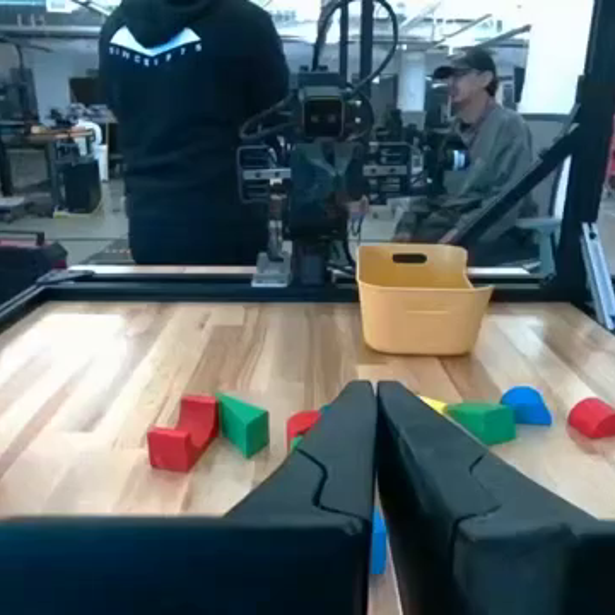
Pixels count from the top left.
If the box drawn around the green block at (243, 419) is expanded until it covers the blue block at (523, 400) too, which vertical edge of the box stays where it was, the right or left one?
left
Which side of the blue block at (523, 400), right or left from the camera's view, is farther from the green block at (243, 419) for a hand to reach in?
right
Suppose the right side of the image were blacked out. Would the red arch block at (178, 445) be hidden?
no
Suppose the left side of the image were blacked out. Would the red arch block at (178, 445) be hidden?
yes
